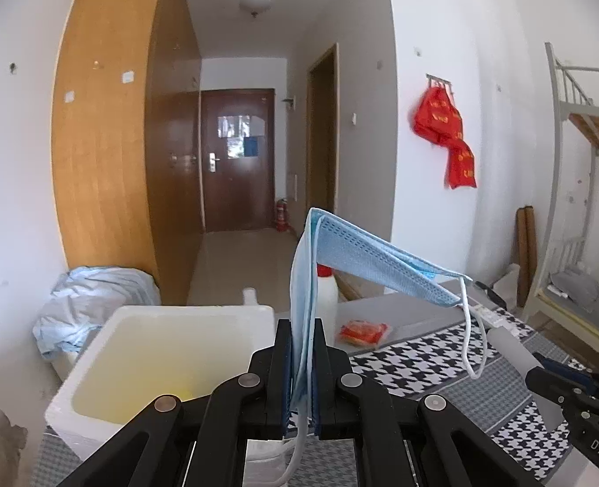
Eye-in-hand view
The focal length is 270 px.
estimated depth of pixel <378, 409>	0.06 m
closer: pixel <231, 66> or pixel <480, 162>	Pixel <480, 162>
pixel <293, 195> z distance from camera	3.51 m
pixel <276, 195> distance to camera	3.89 m
